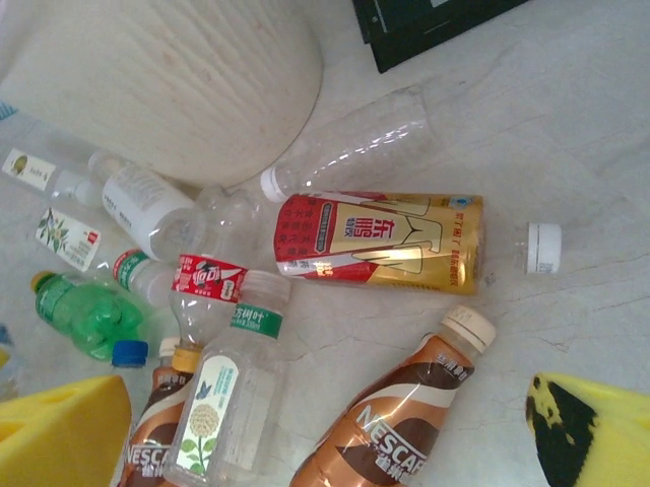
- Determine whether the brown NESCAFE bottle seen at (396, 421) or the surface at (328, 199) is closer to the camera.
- The brown NESCAFE bottle seen at (396, 421)
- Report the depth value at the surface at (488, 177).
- Approx. 29.8 centimeters
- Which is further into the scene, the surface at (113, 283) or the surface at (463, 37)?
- The surface at (113, 283)
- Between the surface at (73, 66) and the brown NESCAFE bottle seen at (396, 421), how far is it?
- Approx. 27.8 centimeters
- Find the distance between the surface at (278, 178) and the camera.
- Approx. 34.5 centimeters
